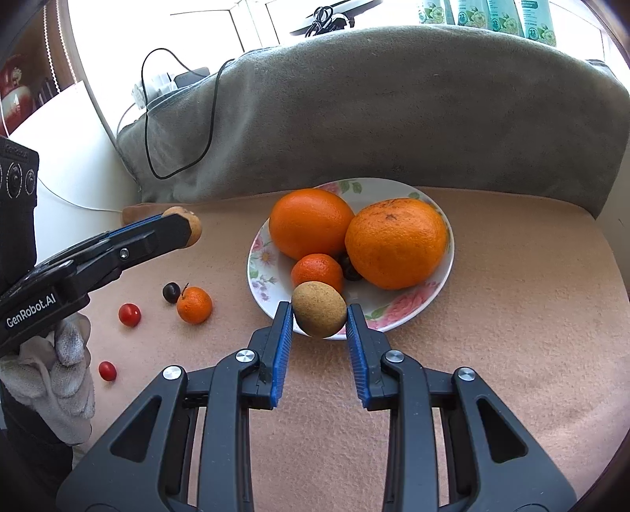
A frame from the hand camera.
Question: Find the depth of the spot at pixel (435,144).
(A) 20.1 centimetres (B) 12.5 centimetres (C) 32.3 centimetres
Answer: (A) 20.1 centimetres

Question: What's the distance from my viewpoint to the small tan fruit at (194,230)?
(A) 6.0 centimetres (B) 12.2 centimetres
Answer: (B) 12.2 centimetres

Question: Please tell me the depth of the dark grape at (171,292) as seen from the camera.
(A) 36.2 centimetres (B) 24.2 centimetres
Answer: (B) 24.2 centimetres

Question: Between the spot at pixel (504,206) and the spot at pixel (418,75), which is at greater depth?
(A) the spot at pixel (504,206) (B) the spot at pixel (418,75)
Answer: (A) the spot at pixel (504,206)

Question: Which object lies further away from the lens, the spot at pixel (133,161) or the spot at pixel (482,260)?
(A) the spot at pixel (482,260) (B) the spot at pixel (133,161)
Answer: (B) the spot at pixel (133,161)

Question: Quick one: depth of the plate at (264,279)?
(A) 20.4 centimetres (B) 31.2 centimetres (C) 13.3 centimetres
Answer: (A) 20.4 centimetres

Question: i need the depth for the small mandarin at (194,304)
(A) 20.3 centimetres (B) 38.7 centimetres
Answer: (A) 20.3 centimetres

